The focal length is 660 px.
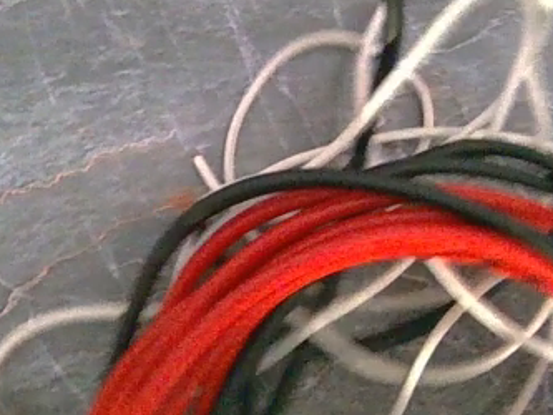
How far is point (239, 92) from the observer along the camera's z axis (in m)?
0.12

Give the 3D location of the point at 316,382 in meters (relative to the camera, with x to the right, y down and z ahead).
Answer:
(0.007, 0.032, 0.121)

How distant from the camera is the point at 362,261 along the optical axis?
96 mm

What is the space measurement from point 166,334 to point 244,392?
0.02m

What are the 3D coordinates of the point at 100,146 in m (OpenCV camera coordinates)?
(-0.032, -0.011, 0.116)

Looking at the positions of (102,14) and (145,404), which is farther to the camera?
(102,14)

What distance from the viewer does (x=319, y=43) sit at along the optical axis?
0.13 metres

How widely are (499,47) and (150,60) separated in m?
0.07

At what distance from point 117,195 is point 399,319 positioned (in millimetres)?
58

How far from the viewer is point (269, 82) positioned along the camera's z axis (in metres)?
0.12

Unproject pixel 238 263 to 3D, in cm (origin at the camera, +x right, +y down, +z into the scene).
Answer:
(-0.6, 0.8, 9.7)

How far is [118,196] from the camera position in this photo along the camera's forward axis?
0.12 meters

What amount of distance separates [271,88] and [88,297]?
51mm

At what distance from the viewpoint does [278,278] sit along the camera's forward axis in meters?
0.09

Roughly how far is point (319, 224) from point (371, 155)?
34 millimetres

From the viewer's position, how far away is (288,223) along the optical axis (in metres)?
0.10

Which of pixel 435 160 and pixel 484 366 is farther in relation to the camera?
pixel 484 366

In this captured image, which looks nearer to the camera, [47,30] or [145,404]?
[145,404]

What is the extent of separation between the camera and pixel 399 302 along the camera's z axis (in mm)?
126

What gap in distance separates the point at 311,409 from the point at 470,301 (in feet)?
0.12

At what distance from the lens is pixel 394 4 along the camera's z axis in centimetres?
13.3
